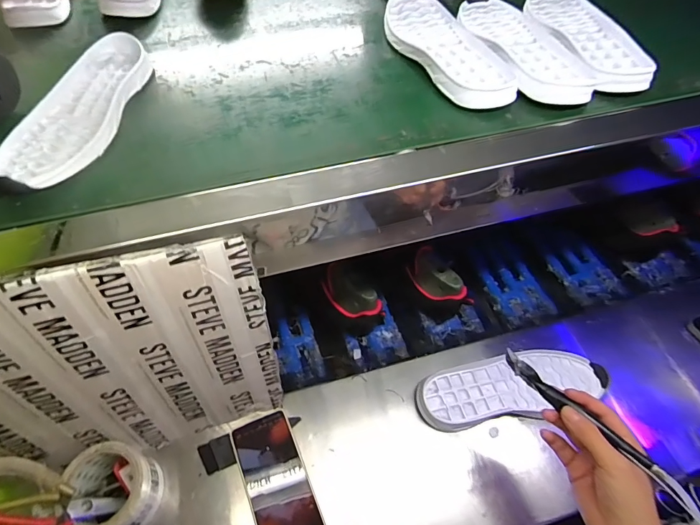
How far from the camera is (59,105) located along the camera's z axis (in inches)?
16.25

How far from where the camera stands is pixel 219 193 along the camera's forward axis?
33.9cm

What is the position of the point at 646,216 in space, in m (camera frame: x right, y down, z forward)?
(0.546, -0.084, 0.791)

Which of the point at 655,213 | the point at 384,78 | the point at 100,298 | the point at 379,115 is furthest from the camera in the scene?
the point at 655,213

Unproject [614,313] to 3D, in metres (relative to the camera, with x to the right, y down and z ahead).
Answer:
(0.462, 0.090, 0.748)

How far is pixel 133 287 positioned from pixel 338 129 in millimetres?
252

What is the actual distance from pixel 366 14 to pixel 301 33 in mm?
104

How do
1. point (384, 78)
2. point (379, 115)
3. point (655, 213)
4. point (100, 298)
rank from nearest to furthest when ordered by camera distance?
point (100, 298), point (379, 115), point (384, 78), point (655, 213)

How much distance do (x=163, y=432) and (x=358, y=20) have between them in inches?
24.44

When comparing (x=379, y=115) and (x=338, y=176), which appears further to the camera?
(x=379, y=115)

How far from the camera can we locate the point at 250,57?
495 millimetres

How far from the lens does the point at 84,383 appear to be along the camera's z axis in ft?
1.30

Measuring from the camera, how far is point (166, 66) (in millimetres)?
480

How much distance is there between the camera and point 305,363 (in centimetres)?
66.8

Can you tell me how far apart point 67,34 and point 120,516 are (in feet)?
2.02

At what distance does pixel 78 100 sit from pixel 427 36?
1.387ft

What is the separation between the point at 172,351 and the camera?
0.41 metres

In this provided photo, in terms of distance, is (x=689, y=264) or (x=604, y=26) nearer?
(x=604, y=26)

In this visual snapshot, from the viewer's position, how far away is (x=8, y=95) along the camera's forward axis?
406mm

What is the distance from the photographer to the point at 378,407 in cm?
58.8

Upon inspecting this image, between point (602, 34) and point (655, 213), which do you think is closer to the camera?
point (602, 34)

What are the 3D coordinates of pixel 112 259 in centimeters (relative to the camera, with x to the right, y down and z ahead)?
(-19.3, -0.3, 31.5)

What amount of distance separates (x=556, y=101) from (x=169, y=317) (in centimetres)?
46.0
